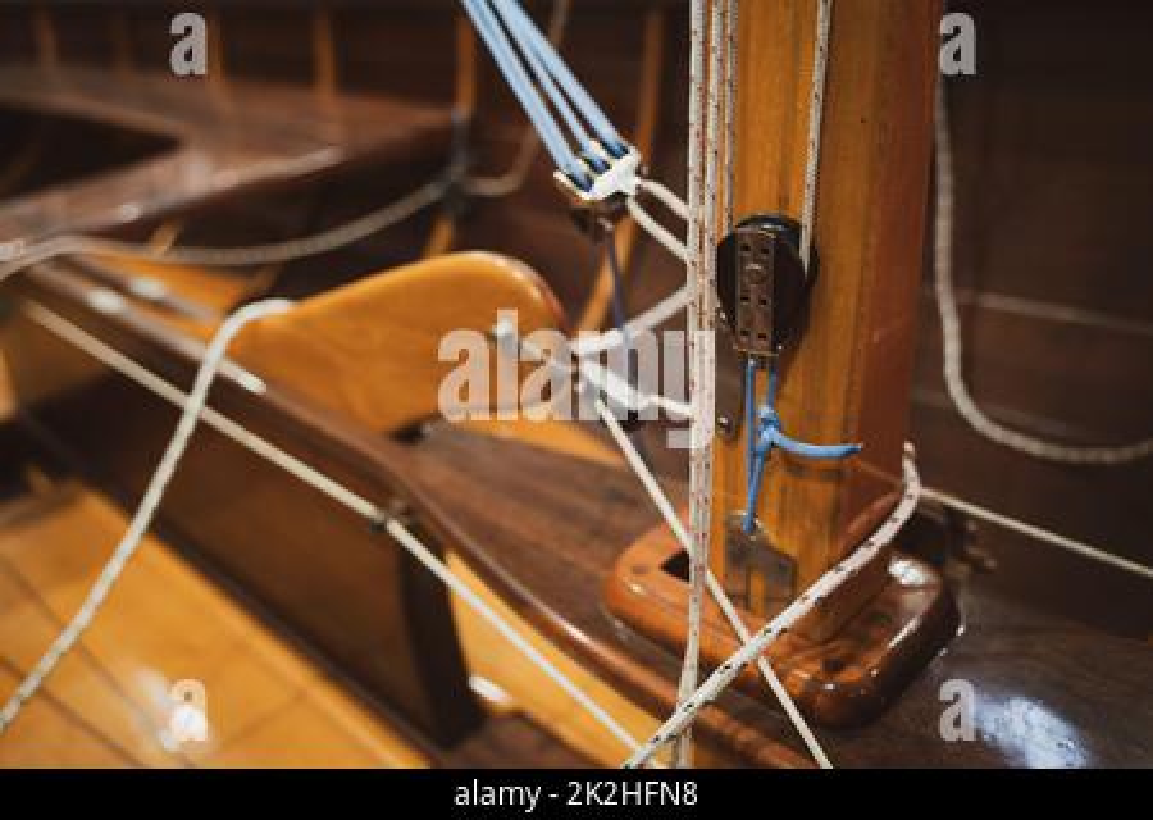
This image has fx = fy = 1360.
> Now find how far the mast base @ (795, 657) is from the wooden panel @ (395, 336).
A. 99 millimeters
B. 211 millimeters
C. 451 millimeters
C. 451 millimeters
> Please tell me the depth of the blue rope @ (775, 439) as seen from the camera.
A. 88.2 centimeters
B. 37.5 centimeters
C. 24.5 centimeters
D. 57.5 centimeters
A. 88.2 centimeters
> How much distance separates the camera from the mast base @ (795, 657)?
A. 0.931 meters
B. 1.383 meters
A. 0.931 meters
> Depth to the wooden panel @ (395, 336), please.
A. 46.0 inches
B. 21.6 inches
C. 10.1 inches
A. 46.0 inches
